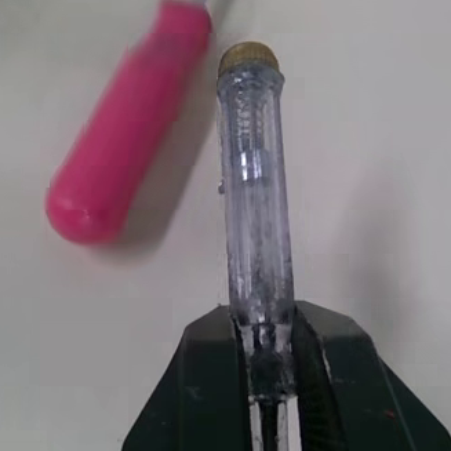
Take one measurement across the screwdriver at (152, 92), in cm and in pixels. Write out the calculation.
Actual size ≈ 2.2 cm
Opposite edges: (115, 74), (181, 106)
Apparent size = sqrt((181 - 115)^2 + (106 - 74)^2) = 73 px
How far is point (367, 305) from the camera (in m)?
0.154
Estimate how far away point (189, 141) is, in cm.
17.0
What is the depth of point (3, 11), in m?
0.187
